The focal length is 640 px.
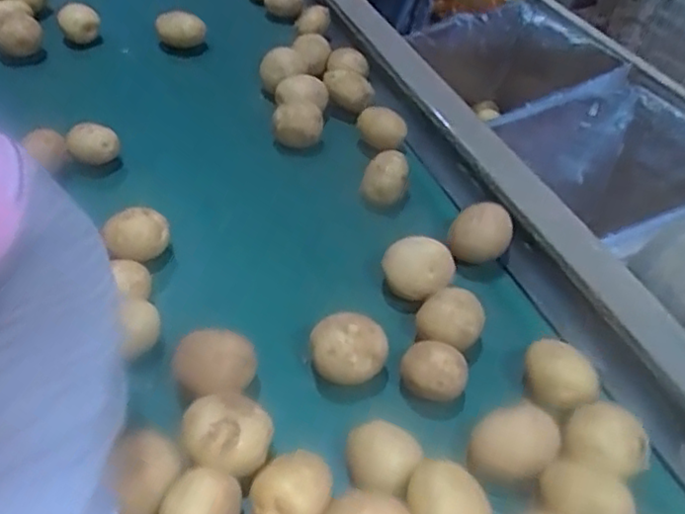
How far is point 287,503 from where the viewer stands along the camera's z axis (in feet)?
1.21

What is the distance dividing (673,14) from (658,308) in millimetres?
1342

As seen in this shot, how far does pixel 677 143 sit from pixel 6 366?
980mm

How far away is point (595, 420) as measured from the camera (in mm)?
437

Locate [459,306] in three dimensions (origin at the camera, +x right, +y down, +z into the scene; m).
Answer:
(0.088, 0.038, 0.488)

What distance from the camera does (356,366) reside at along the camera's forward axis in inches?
17.81

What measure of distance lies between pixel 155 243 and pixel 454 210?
0.942 ft

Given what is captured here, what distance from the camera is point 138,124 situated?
2.362 ft

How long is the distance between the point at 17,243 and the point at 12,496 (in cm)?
11.5

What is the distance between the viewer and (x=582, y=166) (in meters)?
1.04

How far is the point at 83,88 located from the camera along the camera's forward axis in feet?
2.46

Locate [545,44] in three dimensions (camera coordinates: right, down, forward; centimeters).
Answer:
(36.9, -38.6, 118.6)

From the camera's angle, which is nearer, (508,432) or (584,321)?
(508,432)

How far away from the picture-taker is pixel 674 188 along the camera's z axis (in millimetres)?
1009

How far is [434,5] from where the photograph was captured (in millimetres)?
2149

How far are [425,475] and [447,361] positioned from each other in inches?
3.62

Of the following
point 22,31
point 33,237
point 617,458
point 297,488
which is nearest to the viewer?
point 33,237

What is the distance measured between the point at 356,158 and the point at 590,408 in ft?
1.15

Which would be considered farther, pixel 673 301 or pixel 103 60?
pixel 103 60

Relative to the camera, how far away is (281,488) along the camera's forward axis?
0.37m

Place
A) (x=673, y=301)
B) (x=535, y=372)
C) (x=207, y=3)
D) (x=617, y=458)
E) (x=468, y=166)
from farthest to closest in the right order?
(x=207, y=3)
(x=468, y=166)
(x=673, y=301)
(x=535, y=372)
(x=617, y=458)

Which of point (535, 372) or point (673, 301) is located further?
point (673, 301)

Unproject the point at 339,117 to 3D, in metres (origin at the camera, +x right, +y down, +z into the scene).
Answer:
(-0.004, -0.157, 0.720)
